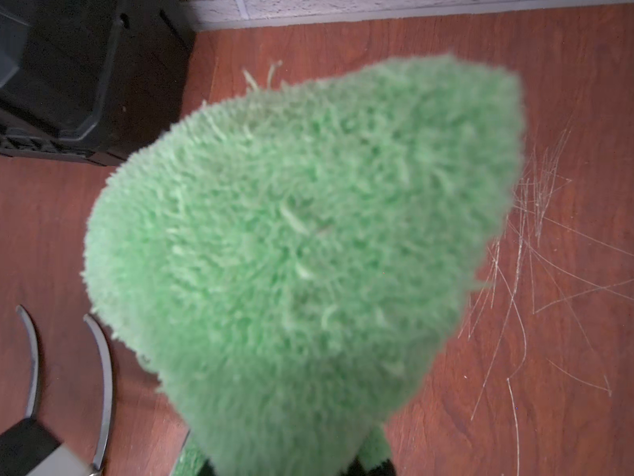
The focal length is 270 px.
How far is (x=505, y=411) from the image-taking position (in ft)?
0.827

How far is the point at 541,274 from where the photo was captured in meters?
0.260

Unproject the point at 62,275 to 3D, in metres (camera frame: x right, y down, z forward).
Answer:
(-0.345, 0.048, 0.320)

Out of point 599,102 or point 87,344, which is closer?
point 599,102

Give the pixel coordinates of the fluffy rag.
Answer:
(307, 247)

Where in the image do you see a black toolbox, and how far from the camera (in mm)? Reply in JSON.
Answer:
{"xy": [38, 74], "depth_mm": 163}

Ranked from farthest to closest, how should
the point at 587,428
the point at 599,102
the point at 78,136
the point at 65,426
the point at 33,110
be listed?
the point at 65,426 → the point at 599,102 → the point at 587,428 → the point at 78,136 → the point at 33,110

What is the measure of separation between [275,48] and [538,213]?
0.316m

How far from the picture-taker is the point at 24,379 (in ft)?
1.023

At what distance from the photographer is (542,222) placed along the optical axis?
0.867ft

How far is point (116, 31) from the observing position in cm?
20.6

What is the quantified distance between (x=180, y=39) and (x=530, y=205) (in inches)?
15.84

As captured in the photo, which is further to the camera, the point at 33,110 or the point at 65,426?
the point at 65,426

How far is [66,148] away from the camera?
0.217 metres

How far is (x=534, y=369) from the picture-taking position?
9.98 inches

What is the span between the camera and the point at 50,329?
31.4 centimetres

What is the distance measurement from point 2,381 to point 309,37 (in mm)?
584

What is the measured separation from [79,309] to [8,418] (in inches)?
6.83

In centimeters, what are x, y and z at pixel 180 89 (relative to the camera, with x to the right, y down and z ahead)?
(-17.1, -17.2, 30.9)
